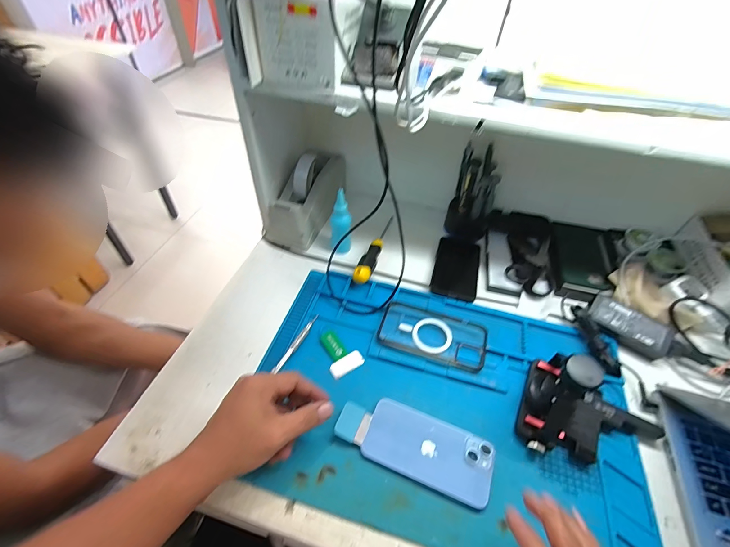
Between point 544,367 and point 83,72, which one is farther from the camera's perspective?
point 83,72

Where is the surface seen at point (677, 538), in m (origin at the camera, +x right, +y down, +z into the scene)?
(0.324, 0.275, 0.357)

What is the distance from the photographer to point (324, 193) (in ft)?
2.10

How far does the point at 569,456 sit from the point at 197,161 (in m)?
1.91

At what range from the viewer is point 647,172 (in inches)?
23.83

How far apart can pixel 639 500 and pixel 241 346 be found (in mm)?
507

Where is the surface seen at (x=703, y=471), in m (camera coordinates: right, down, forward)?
(0.384, 0.224, 0.391)

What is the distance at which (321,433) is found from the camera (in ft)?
1.34

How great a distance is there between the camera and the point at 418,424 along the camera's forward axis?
1.368 ft

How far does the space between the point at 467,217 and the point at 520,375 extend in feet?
0.94

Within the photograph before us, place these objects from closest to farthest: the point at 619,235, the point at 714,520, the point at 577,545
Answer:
the point at 577,545 → the point at 714,520 → the point at 619,235

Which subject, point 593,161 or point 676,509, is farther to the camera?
point 593,161

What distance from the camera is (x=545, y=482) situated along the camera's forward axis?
0.39 metres

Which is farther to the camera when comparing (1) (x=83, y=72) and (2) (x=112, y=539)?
(1) (x=83, y=72)

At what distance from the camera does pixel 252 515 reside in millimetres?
362

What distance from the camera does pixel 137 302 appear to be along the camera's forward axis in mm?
1651

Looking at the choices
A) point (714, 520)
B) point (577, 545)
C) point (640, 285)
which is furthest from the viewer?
point (640, 285)

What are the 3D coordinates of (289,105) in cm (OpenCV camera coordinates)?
(-13.0, -28.9, 59.3)

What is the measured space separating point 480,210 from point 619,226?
0.28m

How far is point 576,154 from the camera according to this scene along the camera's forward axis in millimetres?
655

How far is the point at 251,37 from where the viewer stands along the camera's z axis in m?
0.40

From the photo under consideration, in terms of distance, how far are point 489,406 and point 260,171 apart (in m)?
0.48

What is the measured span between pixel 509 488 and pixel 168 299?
1.85 meters
